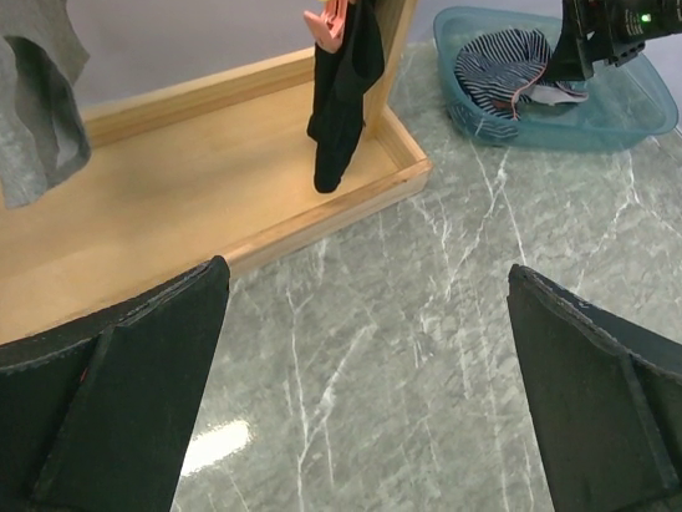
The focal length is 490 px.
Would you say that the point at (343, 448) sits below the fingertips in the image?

yes

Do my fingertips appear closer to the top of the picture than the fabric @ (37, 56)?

no

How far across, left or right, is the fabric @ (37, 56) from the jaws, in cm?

21.0 to the left

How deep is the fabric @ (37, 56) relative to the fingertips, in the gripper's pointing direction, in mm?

178

